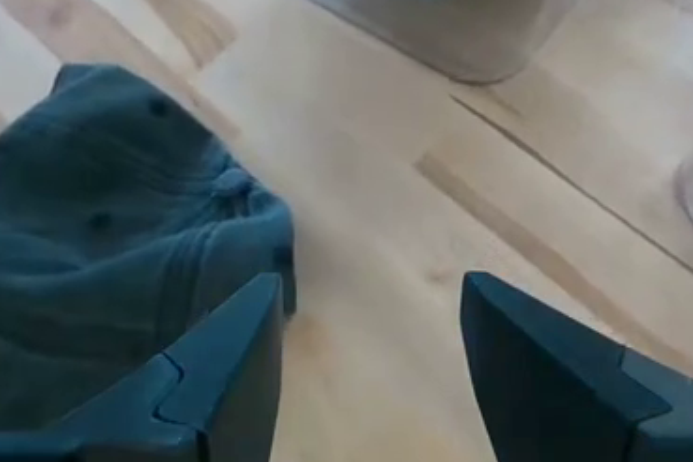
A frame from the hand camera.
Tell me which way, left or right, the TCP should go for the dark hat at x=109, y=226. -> left
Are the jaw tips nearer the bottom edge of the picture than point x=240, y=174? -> yes
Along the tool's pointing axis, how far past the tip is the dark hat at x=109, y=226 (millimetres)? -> 175
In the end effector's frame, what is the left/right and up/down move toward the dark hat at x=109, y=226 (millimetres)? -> left by 116 / down by 56
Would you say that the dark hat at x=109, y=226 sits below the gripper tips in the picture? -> no
